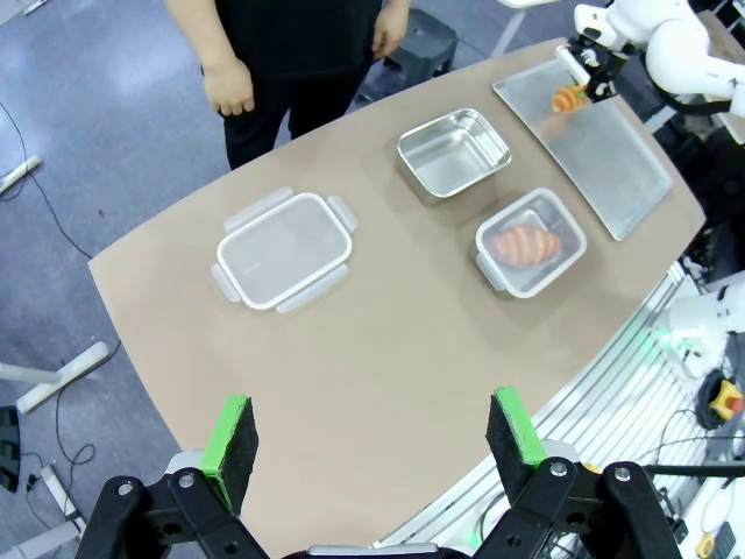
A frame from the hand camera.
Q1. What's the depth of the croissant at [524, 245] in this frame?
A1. ~66.5 cm

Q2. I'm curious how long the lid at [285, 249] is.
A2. ~18.8 cm

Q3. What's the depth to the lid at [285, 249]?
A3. ~62.2 cm

